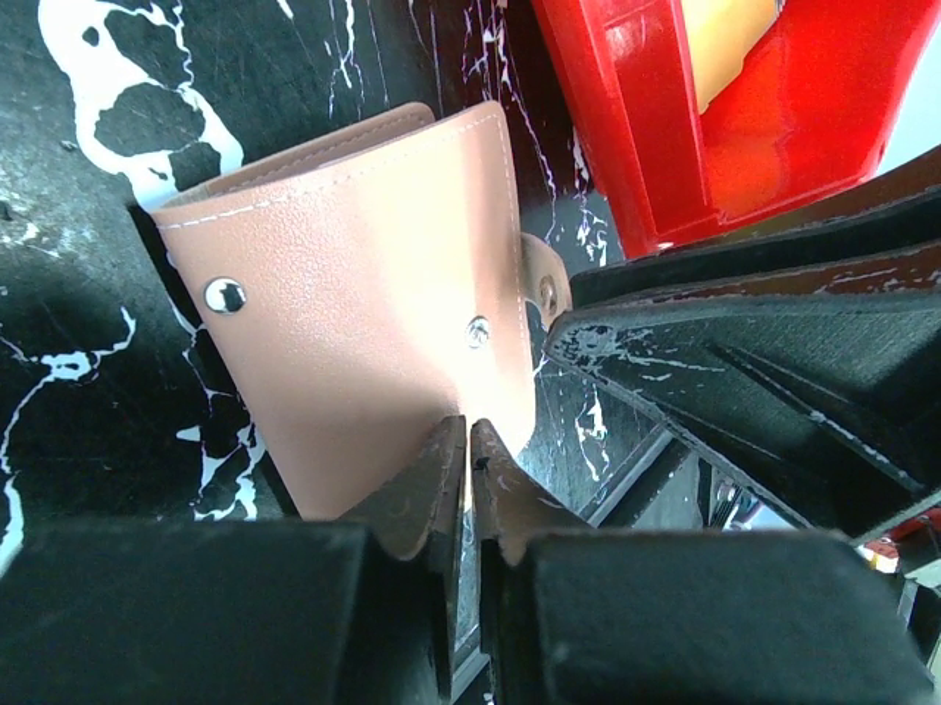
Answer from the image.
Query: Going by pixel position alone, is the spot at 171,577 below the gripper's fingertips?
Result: Yes.
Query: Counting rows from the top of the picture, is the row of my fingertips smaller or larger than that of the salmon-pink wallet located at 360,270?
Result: The row number is larger for the fingertips.
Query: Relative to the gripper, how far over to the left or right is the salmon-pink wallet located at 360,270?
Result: Looks like 20 millimetres left.
